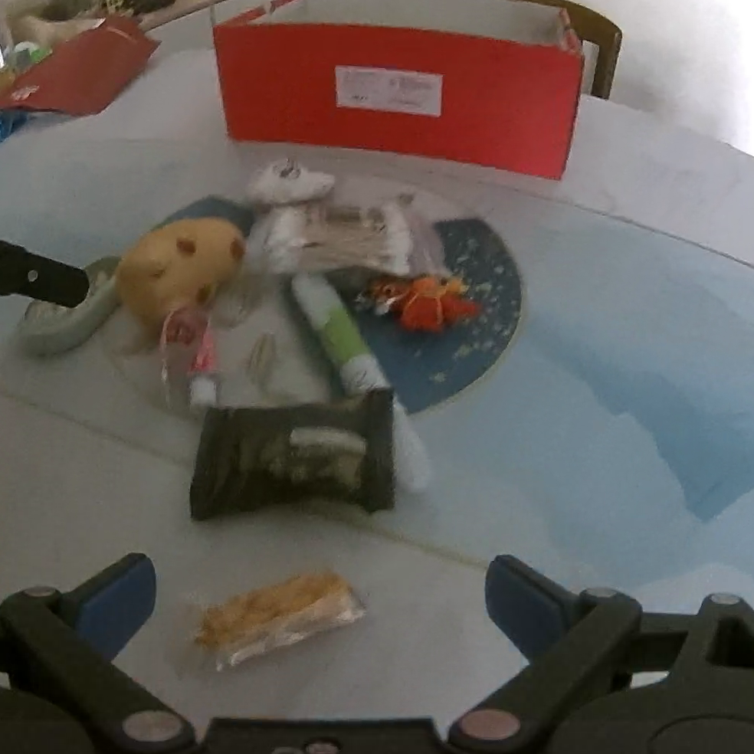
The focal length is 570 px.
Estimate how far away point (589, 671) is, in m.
0.066
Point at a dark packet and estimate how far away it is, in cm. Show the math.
Location: (260, 456)
Opposite edges: (196, 459), (391, 450)
Apparent size = √((391 - 196)² + (459 - 450)²) = 195 px
Physical size ≈ 7.5 cm
Distance from the camera = focal length · physical size / apparent size = 570 · 7.5 / 195 = 21.9 cm
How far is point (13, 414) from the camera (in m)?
0.265
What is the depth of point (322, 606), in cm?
18.8
